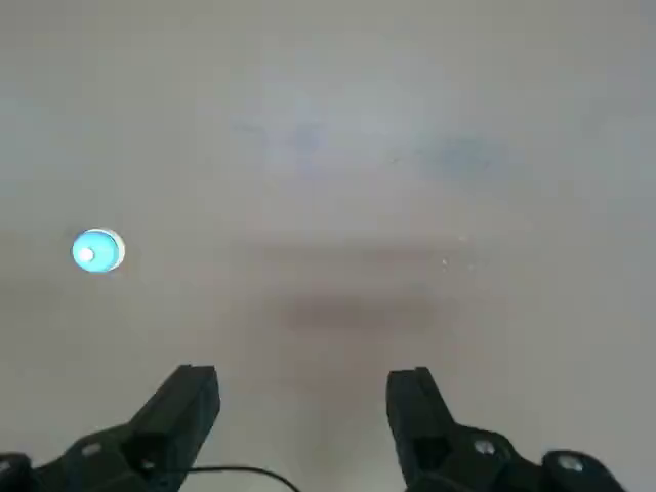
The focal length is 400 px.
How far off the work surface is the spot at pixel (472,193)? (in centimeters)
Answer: Its height is 0.0 centimeters.
